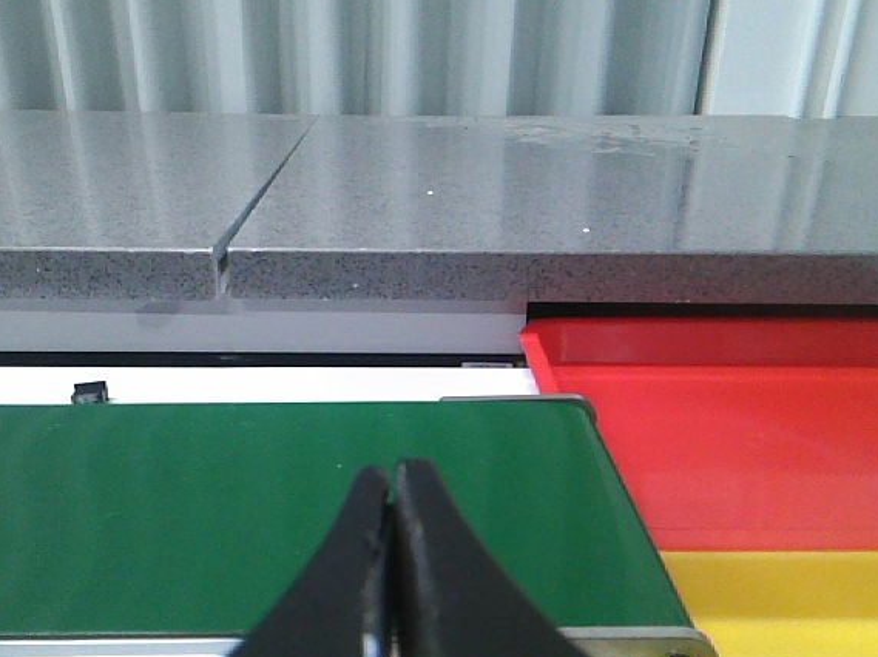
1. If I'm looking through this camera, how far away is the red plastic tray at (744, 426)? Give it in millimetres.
It's 491 mm away.
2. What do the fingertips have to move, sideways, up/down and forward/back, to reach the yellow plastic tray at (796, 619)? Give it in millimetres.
The yellow plastic tray at (796, 619) is 177 mm to the right, 175 mm down and 175 mm forward.
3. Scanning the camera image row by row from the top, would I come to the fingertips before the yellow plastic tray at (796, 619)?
Yes.
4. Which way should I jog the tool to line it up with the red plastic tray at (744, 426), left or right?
From what I can see, right.
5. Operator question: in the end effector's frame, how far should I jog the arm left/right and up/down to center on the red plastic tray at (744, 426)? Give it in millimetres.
To line the gripper up with the red plastic tray at (744, 426) in its own frame, it should move 223 mm to the right and 168 mm down.
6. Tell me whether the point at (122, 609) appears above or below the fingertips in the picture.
The point at (122, 609) appears below the fingertips in the picture.
